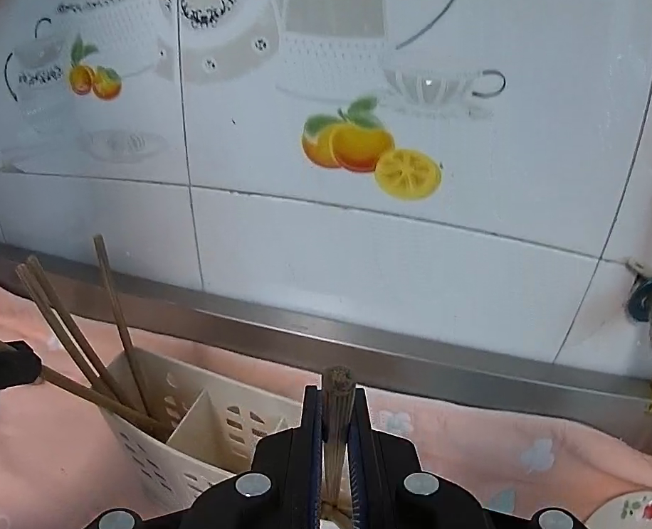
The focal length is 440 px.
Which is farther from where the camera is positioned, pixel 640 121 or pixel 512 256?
pixel 512 256

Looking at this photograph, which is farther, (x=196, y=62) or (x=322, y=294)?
(x=322, y=294)

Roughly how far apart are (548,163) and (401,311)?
168mm

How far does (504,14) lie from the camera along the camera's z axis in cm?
21.9

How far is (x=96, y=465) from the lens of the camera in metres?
0.352

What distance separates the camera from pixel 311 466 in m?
0.083

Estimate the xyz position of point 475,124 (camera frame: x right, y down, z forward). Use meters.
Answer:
(0.096, -0.091, 0.263)

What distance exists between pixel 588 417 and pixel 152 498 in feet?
1.314

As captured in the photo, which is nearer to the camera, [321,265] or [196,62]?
[196,62]

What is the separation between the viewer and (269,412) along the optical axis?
284 mm

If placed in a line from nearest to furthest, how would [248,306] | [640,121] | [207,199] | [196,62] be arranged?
[640,121] < [196,62] < [207,199] < [248,306]

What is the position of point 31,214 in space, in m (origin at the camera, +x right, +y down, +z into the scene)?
(-0.346, -0.064, 0.431)

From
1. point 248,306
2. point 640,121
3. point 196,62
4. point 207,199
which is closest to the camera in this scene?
point 640,121

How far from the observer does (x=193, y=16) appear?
0.270m

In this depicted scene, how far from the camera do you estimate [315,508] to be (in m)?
0.072

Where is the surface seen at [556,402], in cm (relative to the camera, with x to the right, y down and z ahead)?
(19.9, 11.6, 32.8)

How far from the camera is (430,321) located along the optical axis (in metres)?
0.355

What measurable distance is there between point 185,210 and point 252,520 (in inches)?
12.95

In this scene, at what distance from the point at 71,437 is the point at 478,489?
411 millimetres

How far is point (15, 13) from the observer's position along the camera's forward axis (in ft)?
0.963

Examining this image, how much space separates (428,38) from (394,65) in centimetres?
2.9

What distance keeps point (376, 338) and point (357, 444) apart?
0.273 m

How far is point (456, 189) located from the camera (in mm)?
290
